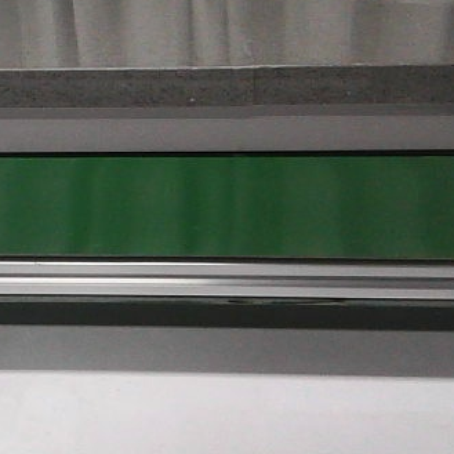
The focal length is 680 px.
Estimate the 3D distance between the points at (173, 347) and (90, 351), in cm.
4.9
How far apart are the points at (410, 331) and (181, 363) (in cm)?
14.1
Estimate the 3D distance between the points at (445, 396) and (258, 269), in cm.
11.7
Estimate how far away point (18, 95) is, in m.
0.66
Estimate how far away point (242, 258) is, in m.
0.35
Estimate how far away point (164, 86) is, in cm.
65.0
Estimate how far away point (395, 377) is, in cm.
36.9
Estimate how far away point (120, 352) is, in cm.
39.4
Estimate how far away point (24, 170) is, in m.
0.47
